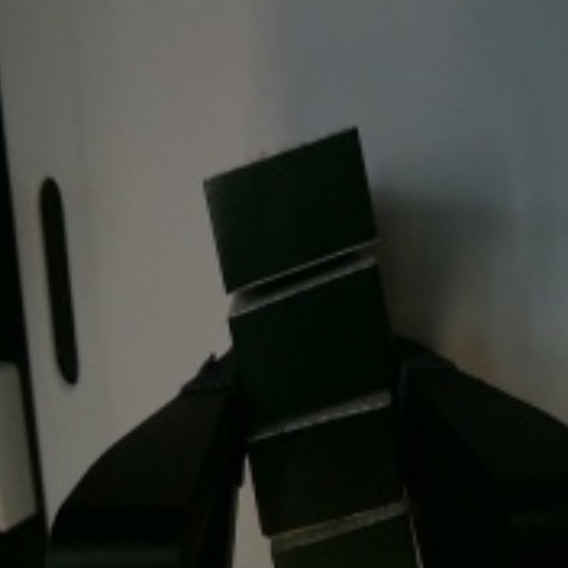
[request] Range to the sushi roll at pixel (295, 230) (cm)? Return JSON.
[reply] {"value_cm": 11.3}
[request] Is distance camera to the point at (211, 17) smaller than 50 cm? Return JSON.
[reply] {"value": true}
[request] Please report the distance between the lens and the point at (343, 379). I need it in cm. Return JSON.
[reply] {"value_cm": 11.5}
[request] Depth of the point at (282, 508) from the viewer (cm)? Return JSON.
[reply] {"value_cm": 11.7}
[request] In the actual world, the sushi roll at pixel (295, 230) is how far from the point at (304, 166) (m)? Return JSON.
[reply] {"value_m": 0.011}
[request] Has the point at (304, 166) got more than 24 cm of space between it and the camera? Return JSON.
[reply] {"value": false}
